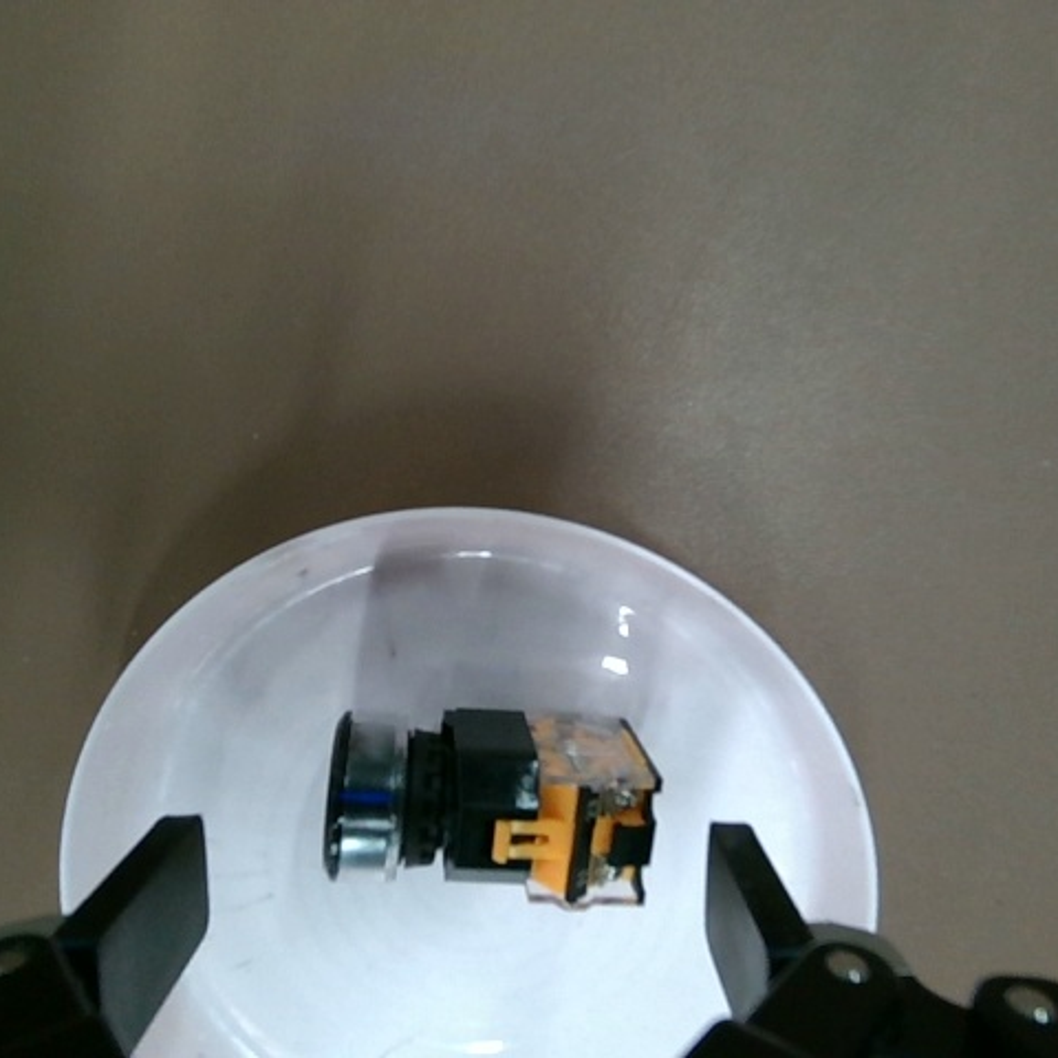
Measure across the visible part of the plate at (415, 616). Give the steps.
True size: about 17.4 cm
Edges: (73, 783), (858, 783)
Size in pixels = 858 - 73 = 785 px
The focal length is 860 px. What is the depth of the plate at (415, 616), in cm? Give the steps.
Distance = focal length * true size / size in pixels = 860 * 17.4 / 785 = 19.1 cm
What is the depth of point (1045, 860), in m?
0.21
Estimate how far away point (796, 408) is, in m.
0.19
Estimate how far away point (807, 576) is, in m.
0.20
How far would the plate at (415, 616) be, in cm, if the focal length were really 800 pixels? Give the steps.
Distance = focal length * true size / size in pixels = 800 * 17.4 / 785 = 17.7 cm
